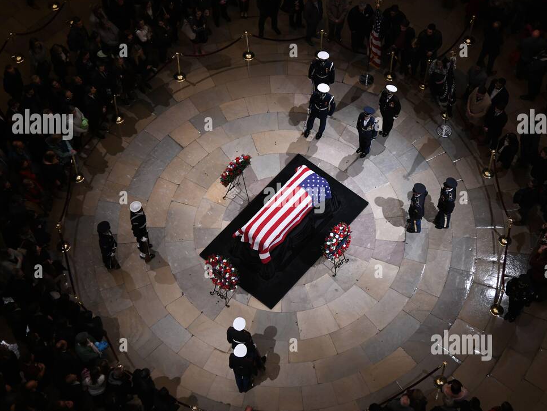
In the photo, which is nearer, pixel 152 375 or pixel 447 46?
pixel 152 375

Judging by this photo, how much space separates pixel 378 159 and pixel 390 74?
9.40 feet

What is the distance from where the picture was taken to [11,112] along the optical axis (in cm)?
1734

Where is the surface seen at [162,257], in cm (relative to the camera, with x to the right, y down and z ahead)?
(-264, 124, 1746)

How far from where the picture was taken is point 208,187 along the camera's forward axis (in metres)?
18.5

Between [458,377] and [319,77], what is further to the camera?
[319,77]

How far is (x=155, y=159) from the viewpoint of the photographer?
19.0 meters

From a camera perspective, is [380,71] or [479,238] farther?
[380,71]

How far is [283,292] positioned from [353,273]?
1718 mm

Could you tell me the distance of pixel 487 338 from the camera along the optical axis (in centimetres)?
1600

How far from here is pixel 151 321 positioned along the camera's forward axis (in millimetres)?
16521

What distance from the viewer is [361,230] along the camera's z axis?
17.8m

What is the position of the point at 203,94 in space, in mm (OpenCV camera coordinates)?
(-1920, -3045, 20181)

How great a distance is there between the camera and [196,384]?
15.6 m

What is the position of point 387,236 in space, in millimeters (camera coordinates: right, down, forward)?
(2763, 763, 17665)

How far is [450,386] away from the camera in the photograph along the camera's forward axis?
46.1ft

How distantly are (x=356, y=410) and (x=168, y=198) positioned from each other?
22.8 feet

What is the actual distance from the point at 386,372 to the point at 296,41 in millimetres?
10127

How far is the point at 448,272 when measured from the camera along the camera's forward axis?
17.1 m

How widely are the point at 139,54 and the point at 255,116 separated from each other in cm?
342

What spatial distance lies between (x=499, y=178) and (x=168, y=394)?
982 centimetres
